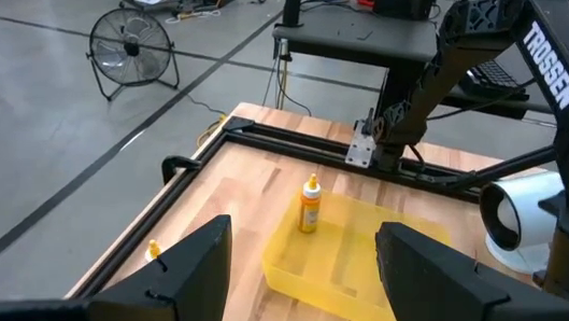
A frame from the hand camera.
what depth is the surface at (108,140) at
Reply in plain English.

From the viewpoint of this photo, the surface at (108,140) is 2.22 metres away.

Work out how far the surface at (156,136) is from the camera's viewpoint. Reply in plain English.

Looking through the camera, the surface at (156,136) is about 2.29 metres away.

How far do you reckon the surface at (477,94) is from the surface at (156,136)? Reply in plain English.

The estimated distance from the surface at (156,136) to the surface at (477,94) is 1.92 metres.

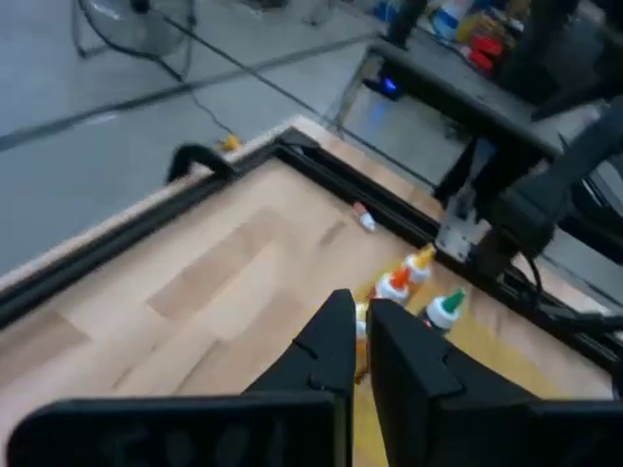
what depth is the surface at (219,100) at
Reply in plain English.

From the viewpoint of this photo, the surface at (219,100) is 2.54 metres away.

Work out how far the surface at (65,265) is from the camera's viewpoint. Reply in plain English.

Looking through the camera, the surface at (65,265) is about 0.37 metres away.

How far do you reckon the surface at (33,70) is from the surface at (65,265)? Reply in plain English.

The estimated distance from the surface at (65,265) to the surface at (33,70) is 2.18 metres.

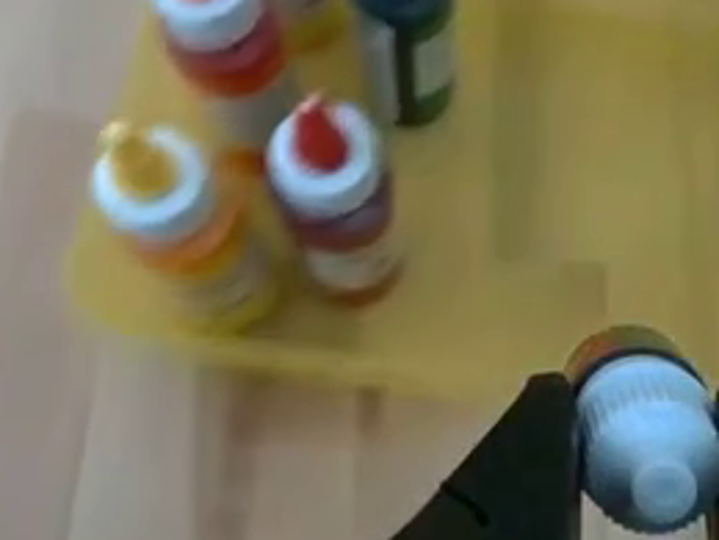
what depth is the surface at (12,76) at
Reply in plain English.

From the viewpoint of this photo, the surface at (12,76) is 0.37 metres away.

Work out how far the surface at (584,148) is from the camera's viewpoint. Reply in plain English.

Looking through the camera, the surface at (584,148) is about 0.34 metres away.

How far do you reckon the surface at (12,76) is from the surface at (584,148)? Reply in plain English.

The estimated distance from the surface at (584,148) to the surface at (12,76) is 0.22 metres.

